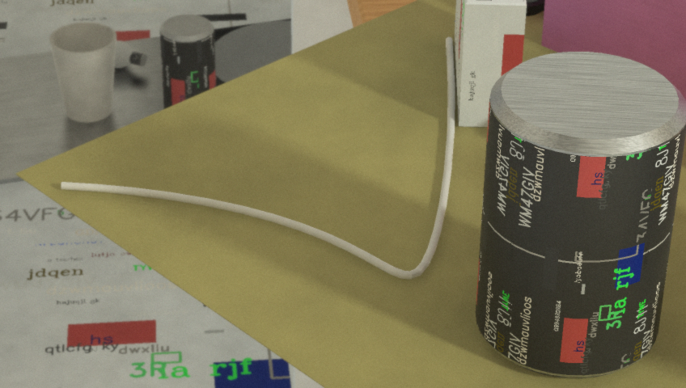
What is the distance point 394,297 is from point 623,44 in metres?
0.225

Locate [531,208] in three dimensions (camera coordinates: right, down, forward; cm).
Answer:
(7.0, 0.5, 64.2)

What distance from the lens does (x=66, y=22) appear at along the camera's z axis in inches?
94.17

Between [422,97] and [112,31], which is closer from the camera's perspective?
[422,97]

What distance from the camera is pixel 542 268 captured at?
0.652 metres

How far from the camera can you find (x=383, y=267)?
0.738 metres

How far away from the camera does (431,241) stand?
29.68 inches

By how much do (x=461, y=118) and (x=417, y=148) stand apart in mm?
30

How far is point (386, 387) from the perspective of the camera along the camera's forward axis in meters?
0.676

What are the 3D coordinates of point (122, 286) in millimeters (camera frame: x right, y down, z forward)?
(-238, 100, 1877)

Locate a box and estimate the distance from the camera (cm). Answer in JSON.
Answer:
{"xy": [485, 52], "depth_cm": 81.9}

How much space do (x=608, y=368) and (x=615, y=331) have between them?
0.058ft

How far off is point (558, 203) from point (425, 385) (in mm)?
95

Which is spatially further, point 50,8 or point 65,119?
point 50,8

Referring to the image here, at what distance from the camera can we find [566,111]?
637mm

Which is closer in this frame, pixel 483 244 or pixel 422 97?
pixel 483 244

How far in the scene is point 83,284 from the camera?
1.878 m

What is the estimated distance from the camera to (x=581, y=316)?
0.660m
